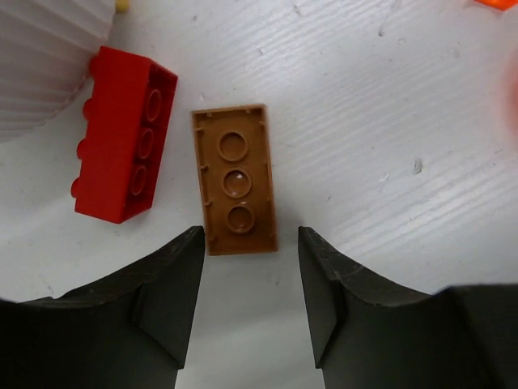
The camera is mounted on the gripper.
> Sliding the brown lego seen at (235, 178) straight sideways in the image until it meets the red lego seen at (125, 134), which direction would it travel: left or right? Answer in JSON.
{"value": "left"}
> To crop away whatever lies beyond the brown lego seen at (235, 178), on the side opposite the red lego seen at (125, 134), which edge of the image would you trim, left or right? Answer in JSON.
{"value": "right"}
